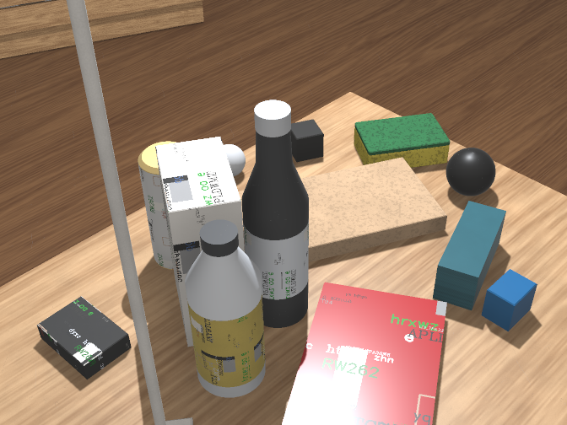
depth reading for the sponge at (402, 140) - 0.93 metres.
the spot at (72, 54) camera distance - 2.45 metres.
distance the bottle at (277, 218) to the spot at (500, 18) - 2.19 metres.
spatial distance the sponge at (402, 140) to the block at (468, 255) - 0.22 metres.
the spot at (222, 297) depth value - 0.61 metres.
estimated depth of the spot at (261, 330) - 0.66 metres.
farther from camera (the block at (468, 255) vs the spot at (546, 95)) - The spot at (546, 95).
